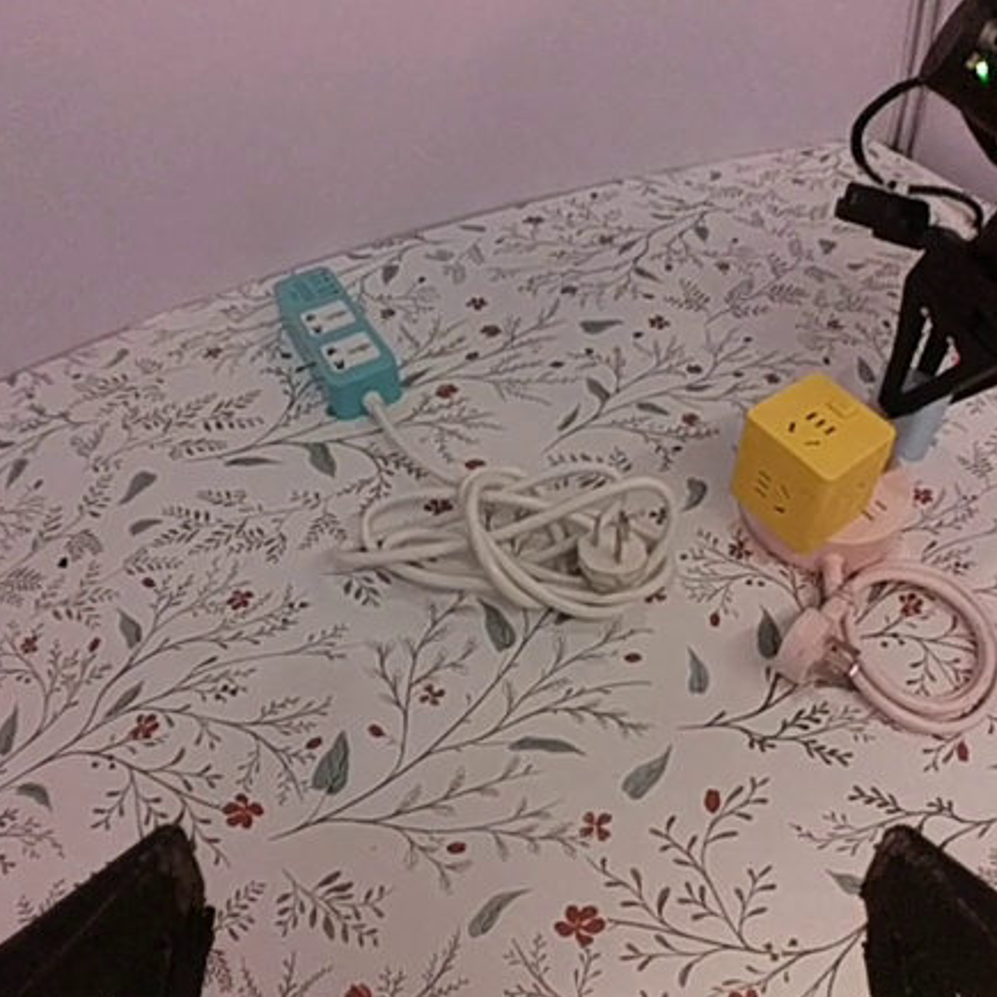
The yellow cube plug located at x=817, y=448: nearer than 50 cm to the end effector's fingertips? yes
